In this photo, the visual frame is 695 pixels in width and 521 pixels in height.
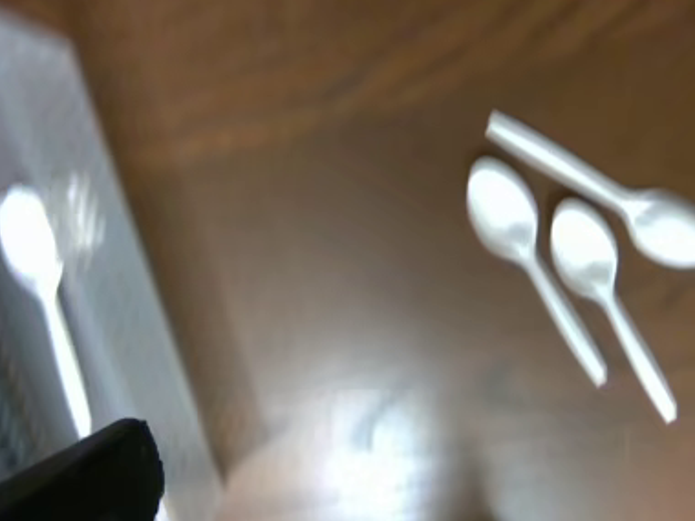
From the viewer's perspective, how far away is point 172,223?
0.405 m

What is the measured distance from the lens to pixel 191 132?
0.392 metres

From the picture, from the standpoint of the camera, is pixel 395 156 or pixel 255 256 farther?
pixel 255 256

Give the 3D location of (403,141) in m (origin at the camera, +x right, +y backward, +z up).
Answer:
(0.036, -0.374, 0.075)

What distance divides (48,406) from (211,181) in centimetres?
19.1

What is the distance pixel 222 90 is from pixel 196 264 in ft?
0.373

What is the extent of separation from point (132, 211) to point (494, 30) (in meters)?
0.259

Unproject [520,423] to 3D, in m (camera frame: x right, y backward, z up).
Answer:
(0.118, -0.396, -0.111)

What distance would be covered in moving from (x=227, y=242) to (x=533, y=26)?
0.780 ft

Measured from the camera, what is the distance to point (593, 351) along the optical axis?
38.0cm

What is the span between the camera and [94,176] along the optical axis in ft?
1.249

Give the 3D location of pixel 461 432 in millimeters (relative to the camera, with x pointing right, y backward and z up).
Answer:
(79, -404, -118)

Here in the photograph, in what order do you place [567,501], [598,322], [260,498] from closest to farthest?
1. [598,322]
2. [567,501]
3. [260,498]

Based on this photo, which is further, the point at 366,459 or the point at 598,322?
the point at 366,459

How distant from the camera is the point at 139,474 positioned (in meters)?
0.097

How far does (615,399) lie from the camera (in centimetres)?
38.4

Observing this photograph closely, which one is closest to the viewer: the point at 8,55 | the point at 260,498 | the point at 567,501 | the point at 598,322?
the point at 8,55

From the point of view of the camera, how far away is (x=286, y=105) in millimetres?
380

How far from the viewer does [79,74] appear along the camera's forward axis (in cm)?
39.5

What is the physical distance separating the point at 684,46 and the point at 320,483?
14.81 inches

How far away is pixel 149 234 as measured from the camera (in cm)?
40.8

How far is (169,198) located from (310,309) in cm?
11.6

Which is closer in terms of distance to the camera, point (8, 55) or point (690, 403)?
point (8, 55)
